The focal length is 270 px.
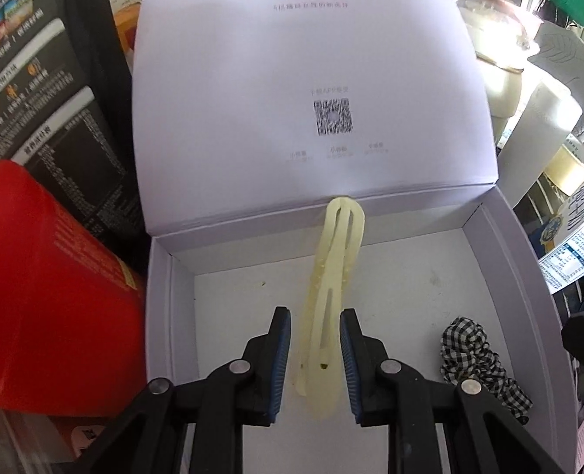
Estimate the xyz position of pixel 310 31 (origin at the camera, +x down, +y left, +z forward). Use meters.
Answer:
(-0.115, -0.008, 0.118)

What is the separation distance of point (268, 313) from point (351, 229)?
7.8 centimetres

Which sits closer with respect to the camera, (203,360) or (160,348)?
(160,348)

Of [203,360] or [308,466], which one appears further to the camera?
[203,360]

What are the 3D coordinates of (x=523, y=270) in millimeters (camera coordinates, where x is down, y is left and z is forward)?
(20, -145, 121)

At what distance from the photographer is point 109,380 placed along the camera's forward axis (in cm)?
8.6

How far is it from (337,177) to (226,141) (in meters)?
0.060

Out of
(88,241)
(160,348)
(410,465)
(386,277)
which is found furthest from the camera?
(386,277)

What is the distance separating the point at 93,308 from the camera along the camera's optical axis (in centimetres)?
8.3

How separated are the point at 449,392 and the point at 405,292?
0.349ft

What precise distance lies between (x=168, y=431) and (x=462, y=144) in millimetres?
192

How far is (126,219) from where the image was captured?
160 millimetres

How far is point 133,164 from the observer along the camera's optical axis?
14.9 cm

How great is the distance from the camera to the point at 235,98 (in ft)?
0.409

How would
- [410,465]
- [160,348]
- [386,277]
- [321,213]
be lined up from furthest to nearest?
[386,277], [321,213], [160,348], [410,465]

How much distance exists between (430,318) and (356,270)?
60 millimetres

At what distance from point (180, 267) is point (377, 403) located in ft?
0.458

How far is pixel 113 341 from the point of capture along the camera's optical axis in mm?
92

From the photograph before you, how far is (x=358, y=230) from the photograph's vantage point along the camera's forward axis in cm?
13.1

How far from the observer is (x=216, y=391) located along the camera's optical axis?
0.220ft

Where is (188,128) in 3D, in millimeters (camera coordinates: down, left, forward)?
(-57, 55, 127)

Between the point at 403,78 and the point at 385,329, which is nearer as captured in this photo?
the point at 403,78

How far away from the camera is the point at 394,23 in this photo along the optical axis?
0.381 feet
